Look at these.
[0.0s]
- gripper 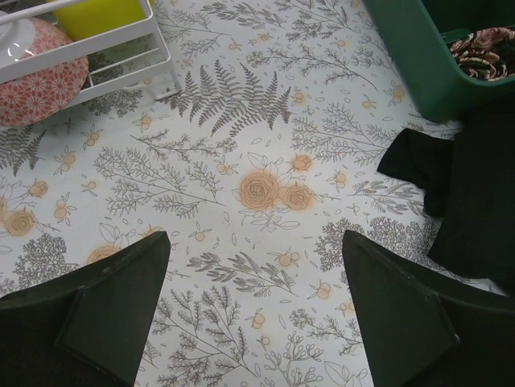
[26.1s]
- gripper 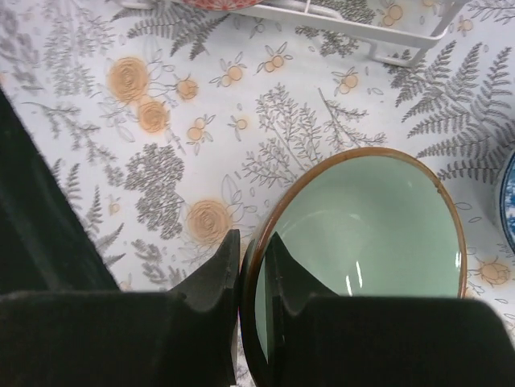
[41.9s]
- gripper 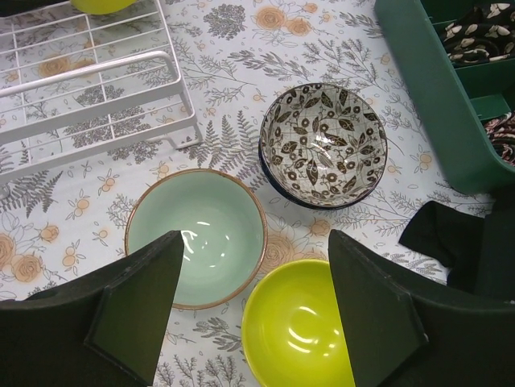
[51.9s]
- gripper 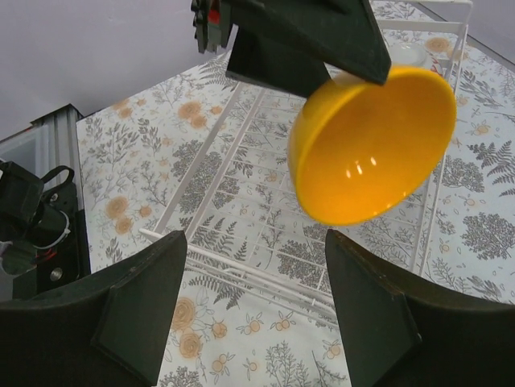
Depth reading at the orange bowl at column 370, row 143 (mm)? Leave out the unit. 233
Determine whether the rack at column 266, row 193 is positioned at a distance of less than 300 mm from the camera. No.
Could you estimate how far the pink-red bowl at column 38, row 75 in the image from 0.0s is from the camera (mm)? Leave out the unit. 271
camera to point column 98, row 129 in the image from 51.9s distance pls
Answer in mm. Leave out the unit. 619
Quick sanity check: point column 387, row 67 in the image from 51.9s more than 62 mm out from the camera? Yes.
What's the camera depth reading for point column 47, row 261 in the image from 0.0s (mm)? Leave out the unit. 315
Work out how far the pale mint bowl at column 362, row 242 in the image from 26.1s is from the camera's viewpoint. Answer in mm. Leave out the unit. 171
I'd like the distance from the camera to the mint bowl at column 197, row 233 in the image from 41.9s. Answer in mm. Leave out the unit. 301
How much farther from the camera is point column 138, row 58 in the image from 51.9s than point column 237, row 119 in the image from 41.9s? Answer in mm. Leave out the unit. 274
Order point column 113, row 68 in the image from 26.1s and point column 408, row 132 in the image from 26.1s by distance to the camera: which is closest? point column 408, row 132 in the image from 26.1s
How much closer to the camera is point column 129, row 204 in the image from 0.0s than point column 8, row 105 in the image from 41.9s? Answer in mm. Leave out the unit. 51
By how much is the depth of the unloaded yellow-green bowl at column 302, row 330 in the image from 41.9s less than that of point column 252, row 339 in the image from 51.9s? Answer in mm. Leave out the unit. 88
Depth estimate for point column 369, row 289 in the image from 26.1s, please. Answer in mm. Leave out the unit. 177
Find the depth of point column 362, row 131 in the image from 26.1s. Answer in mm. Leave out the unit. 248
